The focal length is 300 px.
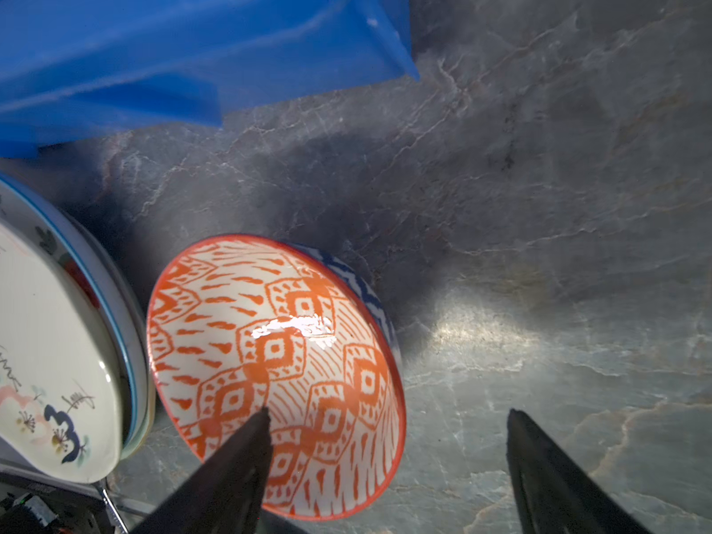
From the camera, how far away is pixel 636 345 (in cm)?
11.6

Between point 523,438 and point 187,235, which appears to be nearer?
point 523,438

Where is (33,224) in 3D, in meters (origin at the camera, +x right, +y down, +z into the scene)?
(-0.176, -0.022, 0.186)

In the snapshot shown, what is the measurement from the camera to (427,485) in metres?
0.177

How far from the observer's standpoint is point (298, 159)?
0.156 m

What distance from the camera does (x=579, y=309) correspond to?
0.398 feet

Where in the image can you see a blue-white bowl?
[364,287]

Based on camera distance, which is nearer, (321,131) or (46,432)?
(321,131)

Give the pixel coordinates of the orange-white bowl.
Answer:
(271, 352)

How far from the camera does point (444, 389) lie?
0.513ft

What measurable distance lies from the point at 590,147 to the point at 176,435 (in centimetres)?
32.7

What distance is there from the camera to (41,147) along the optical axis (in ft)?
0.762

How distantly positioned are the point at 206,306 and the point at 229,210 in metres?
0.057

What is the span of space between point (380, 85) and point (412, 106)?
1.7 cm

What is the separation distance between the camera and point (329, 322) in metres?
0.162

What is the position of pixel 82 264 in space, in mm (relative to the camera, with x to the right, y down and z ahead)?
(-148, -2, 182)

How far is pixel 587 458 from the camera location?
0.446ft

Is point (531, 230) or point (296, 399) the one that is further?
point (296, 399)

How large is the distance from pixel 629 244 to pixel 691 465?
0.324ft
